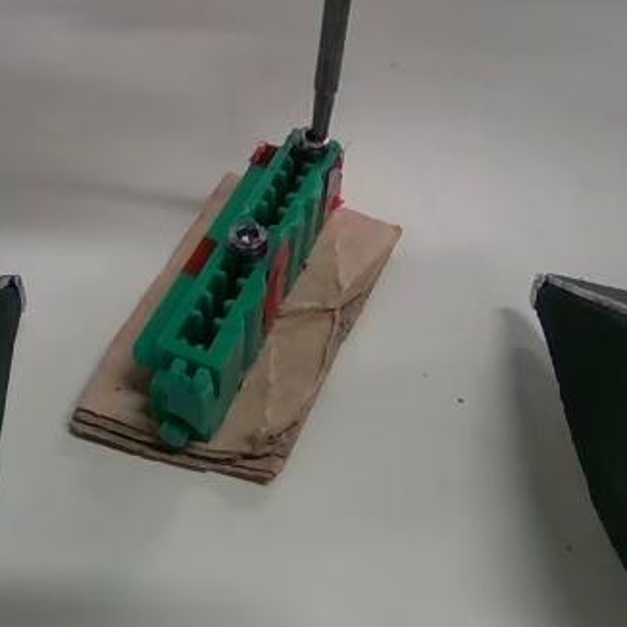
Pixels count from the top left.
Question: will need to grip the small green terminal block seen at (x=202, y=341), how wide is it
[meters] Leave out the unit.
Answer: 0.014

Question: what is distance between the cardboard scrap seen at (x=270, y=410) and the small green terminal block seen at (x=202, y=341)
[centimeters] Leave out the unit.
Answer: 1.3

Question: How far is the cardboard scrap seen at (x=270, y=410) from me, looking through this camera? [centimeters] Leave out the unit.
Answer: 9.7

